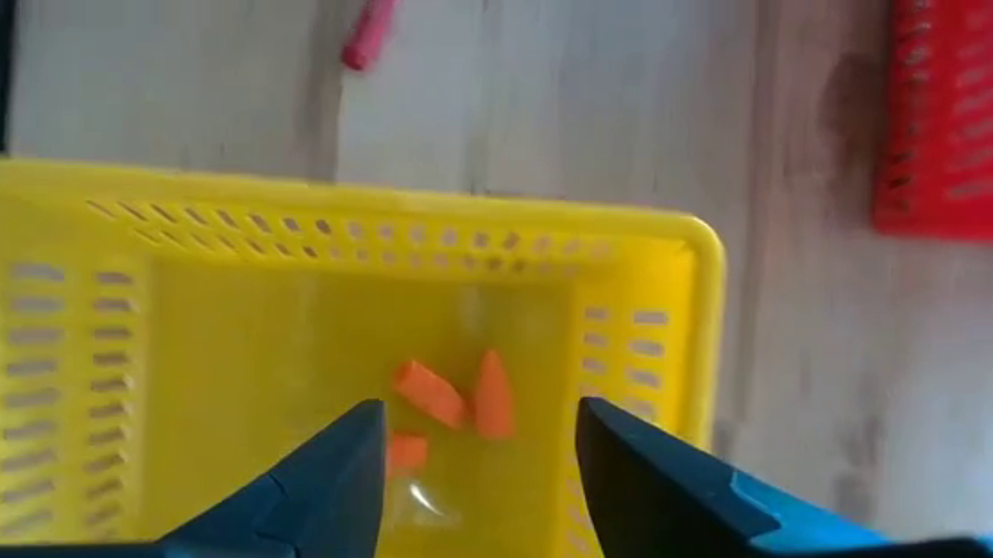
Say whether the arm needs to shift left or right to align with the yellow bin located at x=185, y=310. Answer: left
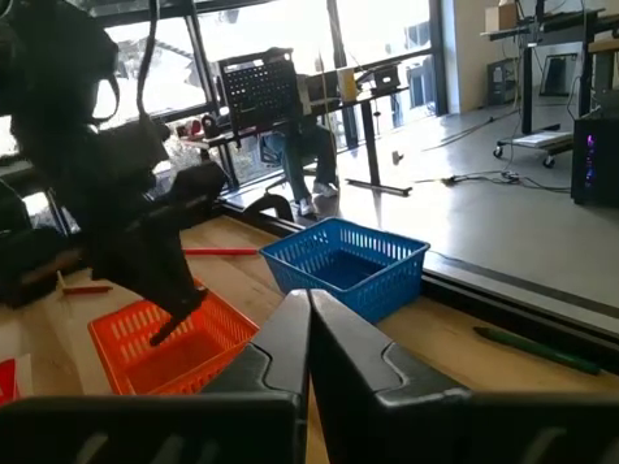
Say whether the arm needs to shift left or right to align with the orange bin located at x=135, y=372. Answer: left
